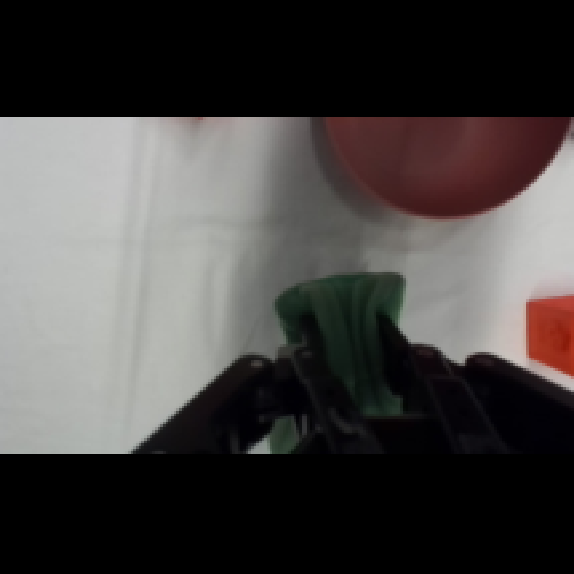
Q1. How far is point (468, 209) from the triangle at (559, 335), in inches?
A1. Approximately 5in.

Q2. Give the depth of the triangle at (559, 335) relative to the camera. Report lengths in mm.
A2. Approximately 264mm.

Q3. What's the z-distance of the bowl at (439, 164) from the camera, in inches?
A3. Approximately 11in.

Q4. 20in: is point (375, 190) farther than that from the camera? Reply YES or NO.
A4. NO.

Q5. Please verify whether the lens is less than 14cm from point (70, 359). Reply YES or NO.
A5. NO.

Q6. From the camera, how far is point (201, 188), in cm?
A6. Approximately 28cm.

